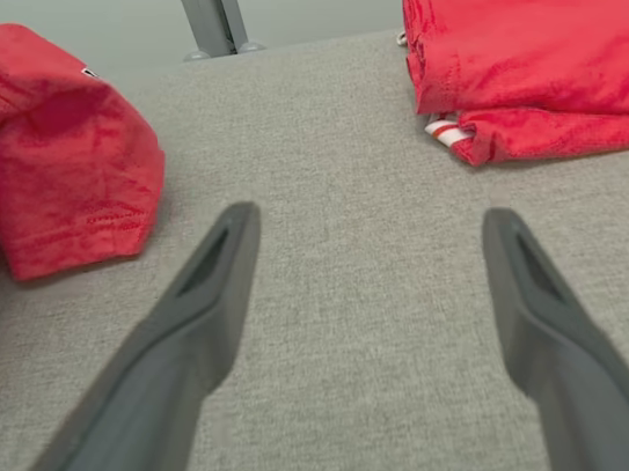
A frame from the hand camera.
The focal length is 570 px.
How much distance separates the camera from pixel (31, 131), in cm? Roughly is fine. It's 23 centimeters away.
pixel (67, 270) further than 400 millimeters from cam no
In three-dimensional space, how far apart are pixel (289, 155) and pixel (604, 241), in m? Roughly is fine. Roughly 0.15 meters.
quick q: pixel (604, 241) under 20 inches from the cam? yes
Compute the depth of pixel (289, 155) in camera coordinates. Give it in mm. The camera is 288 millimeters from pixel (289, 155).
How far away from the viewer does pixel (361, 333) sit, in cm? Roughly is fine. Somewhere near 20 centimeters.
